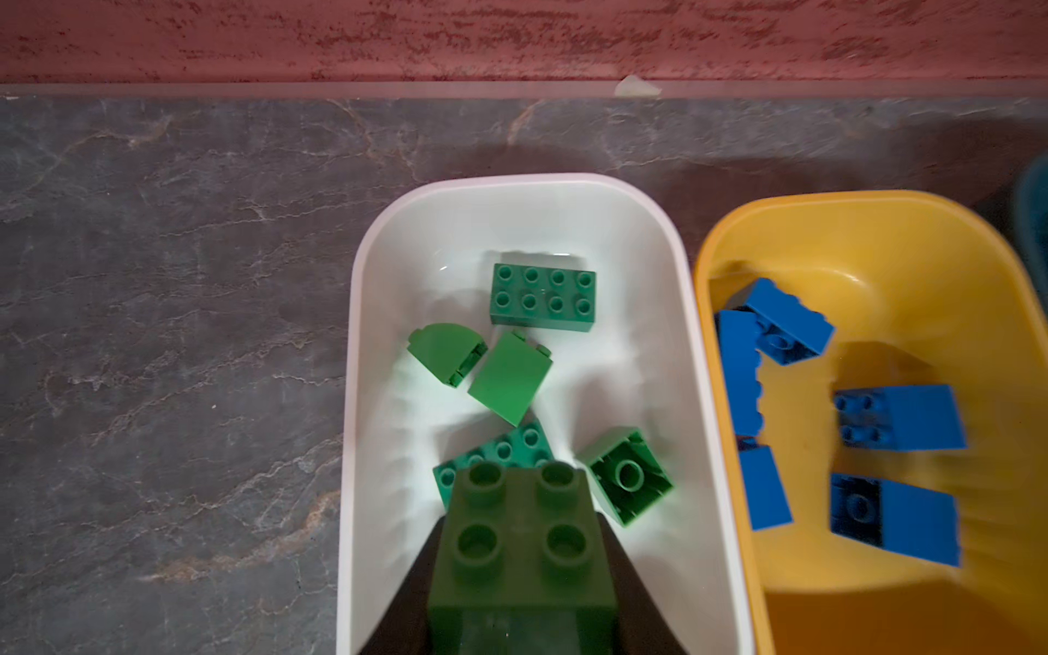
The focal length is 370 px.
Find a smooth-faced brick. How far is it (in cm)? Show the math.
Location: (511, 377)
Edge pixels: (491, 410), (529, 343)
Apparent span = √((529 - 491)² + (410 - 343)²) = 77 px
Real span ≈ 3.9 cm
Depth = focal length · real span / apparent span = 370 · 3.9 / 77 = 18.7 cm
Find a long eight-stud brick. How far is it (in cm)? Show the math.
Location: (541, 296)
Edge pixels: (491, 293), (596, 301)
Apparent span = √((596 - 491)² + (301 - 293)²) = 105 px
Real span ≈ 6.2 cm
Depth = focal length · real span / apparent span = 370 · 6.2 / 105 = 21.8 cm
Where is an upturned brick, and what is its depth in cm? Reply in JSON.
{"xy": [629, 478], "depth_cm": 18.5}
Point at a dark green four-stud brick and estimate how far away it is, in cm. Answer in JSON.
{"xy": [522, 544], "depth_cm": 7.0}
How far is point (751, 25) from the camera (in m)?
0.266
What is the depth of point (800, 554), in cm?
20.9
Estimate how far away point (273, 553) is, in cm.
21.1
